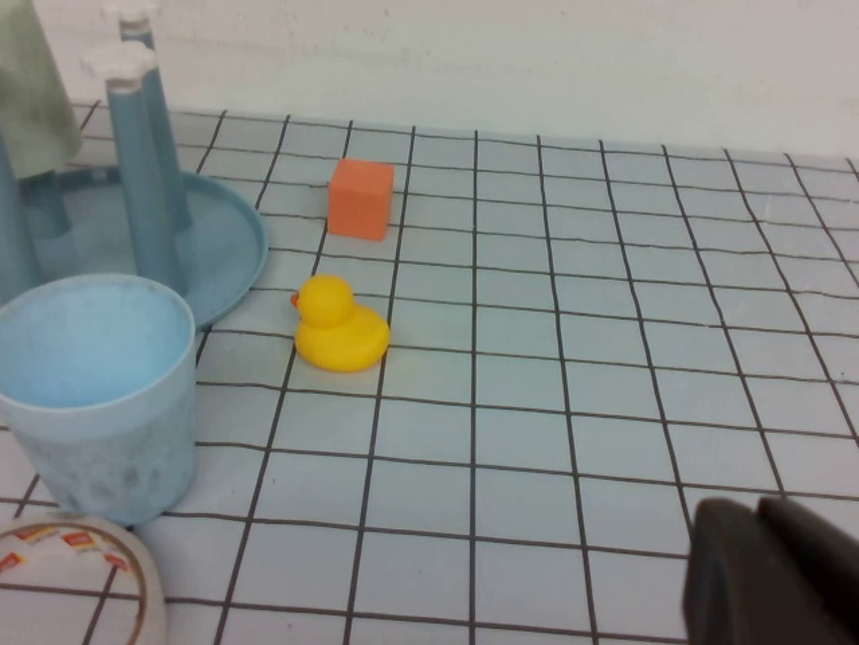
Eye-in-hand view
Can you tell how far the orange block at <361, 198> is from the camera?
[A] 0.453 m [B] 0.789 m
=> [A]
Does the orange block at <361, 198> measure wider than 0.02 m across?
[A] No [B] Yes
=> [B]
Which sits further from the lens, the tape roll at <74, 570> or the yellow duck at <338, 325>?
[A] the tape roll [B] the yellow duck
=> [B]
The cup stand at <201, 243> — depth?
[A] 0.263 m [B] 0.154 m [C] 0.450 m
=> [C]
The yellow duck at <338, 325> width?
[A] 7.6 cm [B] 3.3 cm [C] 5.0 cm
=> [C]
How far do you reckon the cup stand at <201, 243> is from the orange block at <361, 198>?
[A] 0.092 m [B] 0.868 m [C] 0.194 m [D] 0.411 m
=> [A]
